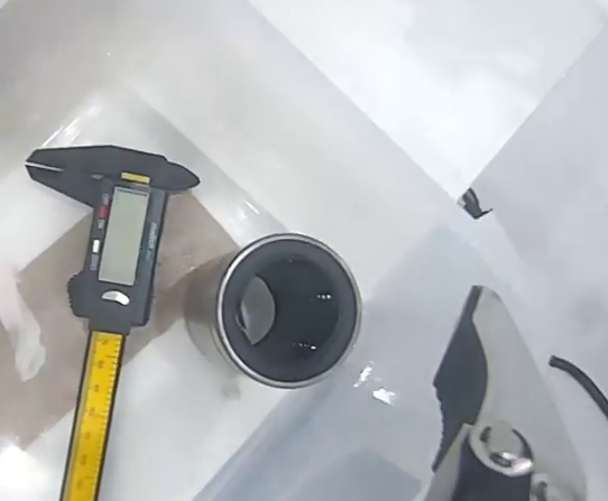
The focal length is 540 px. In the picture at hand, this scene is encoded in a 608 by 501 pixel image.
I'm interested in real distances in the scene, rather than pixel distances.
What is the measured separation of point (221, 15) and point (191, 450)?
17.6cm

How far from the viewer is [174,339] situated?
234mm

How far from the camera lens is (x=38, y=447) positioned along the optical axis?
208 mm

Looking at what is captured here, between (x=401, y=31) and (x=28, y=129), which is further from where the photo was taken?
(x=401, y=31)

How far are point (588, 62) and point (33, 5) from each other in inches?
51.21

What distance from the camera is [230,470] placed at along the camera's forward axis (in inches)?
9.30

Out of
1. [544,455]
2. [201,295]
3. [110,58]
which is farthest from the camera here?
[110,58]

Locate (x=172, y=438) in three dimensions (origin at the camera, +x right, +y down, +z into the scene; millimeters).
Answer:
(-57, 83, 229)

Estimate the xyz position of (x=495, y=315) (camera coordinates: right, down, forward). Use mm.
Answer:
(39, 14, 121)

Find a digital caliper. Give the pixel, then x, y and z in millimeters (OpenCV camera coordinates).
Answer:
[112,258], at (-77, 3, 212)

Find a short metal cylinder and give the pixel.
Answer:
(286, 309)

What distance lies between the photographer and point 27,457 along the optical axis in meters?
0.206

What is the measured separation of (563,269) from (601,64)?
45.3 centimetres

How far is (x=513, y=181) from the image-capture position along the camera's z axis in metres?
1.124

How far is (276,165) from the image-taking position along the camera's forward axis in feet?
0.853

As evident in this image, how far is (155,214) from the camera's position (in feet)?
0.725

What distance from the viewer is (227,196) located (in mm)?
250

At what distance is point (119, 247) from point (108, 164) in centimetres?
3.6

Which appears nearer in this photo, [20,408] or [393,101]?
[20,408]
